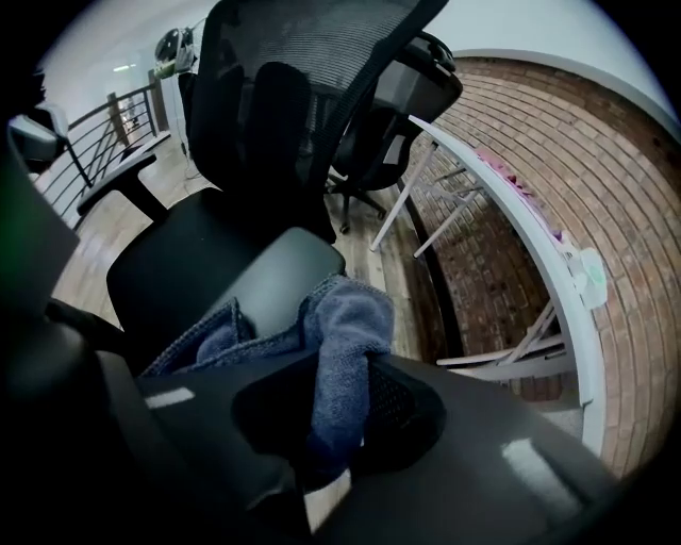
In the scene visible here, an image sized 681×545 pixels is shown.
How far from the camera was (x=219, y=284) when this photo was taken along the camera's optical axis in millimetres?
274

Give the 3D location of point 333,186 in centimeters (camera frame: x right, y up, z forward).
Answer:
(-7.0, 60.8, 108.4)

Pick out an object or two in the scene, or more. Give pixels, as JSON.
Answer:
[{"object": "blue cloth", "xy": [343, 352]}, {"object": "brick wall", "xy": [555, 145]}]

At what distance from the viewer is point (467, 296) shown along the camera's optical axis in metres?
0.76

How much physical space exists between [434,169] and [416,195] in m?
0.29

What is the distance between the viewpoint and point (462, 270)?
81.2cm

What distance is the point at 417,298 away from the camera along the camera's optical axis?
93.9 centimetres

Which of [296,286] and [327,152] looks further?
[327,152]

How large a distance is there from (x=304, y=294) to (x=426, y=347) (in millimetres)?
933

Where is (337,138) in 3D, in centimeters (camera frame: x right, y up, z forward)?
(-0.8, 18.3, 18.6)

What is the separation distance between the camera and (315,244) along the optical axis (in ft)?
0.49

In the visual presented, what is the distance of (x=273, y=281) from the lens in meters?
0.12

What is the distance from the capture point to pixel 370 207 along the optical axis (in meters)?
1.29

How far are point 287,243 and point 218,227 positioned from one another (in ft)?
1.11

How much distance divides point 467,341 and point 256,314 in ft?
3.32

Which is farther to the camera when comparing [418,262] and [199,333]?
[418,262]

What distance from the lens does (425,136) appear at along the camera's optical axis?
1136mm

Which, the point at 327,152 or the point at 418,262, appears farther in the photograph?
the point at 418,262
